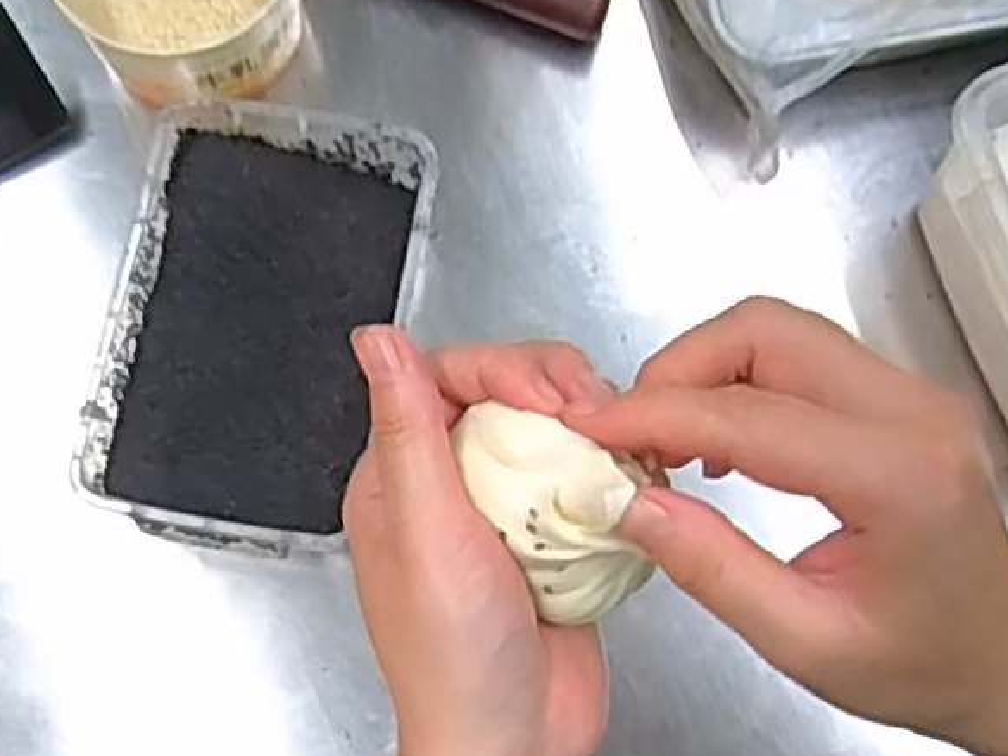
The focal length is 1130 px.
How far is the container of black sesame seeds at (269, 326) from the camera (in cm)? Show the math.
Opposite edges: (315, 114), (197, 545)
Actual size: about 22.0 cm
Size in pixels = sqrt((315 - 197)^2 + (545 - 114)^2) = 447 px
Distance from the camera = focal length * actual size / size in pixels = 1130 * 22.0 / 447 = 55.6 cm
